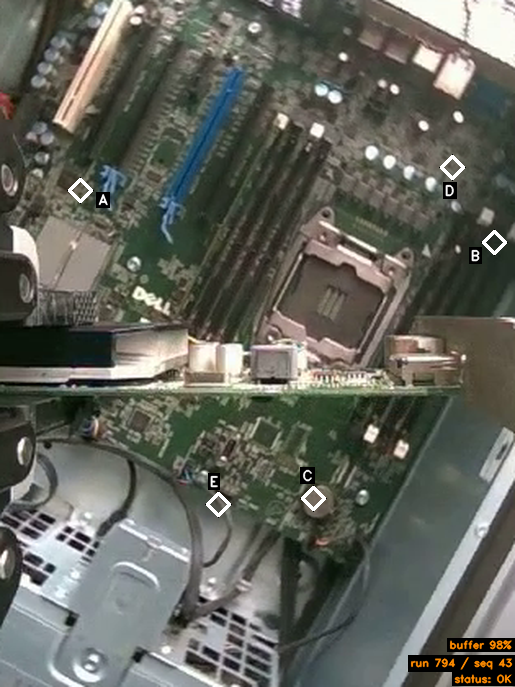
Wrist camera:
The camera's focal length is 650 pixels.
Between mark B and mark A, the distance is 25.9 cm.
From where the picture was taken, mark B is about 38.9 cm away.
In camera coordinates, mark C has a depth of 40.3 cm.
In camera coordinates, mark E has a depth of 41.4 cm.
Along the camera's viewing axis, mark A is 40.3 cm out.
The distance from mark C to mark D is 22.2 cm.
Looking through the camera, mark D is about 39.3 cm away.
